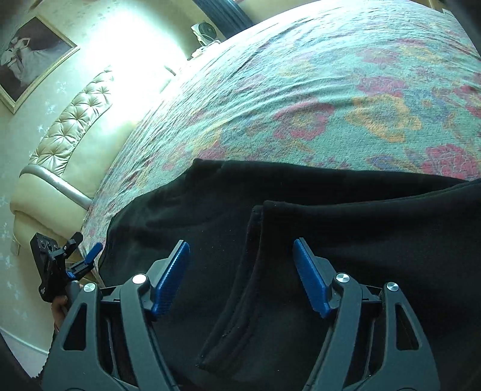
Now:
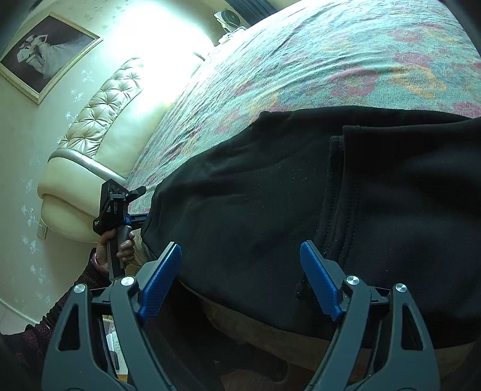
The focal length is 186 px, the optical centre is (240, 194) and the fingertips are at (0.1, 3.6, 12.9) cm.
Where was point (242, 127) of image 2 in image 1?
[183, 168]
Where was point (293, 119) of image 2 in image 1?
[223, 172]
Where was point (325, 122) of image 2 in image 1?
[255, 180]
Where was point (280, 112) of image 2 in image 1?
[212, 161]
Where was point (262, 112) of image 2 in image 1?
[197, 158]
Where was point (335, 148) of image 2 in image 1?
[253, 224]
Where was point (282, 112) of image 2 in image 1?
[214, 160]
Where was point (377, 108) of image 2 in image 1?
[315, 167]
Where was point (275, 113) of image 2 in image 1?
[207, 161]
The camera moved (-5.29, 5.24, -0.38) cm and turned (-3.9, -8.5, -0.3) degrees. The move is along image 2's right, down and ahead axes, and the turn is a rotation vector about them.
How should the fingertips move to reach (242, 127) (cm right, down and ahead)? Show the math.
Match in image 1: (183, 168)
Lens distortion: too large to triangulate
Depth by eye ~ 31.2 cm
Right of the camera ~ 0.4 cm
Down from the camera ~ -11.9 cm
Offset = (right, down, depth) - fingertips = (0.4, -11.9, 31.2) - (0.1, 3.6, 12.9) = (0.3, -15.5, 18.3) cm
Between the fingers? no
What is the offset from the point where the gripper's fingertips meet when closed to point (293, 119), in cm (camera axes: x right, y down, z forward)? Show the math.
Match in image 1: (223, 172)
Lens distortion: too large to triangulate
Depth by eye ~ 19.3 cm
Right of the camera ~ 6.1 cm
Down from the camera ~ -8.6 cm
Offset = (right, down, depth) - fingertips = (6.1, -8.6, 19.3) - (0.1, 3.6, 12.9) = (6.0, -12.2, 6.4) cm
Between the fingers? no
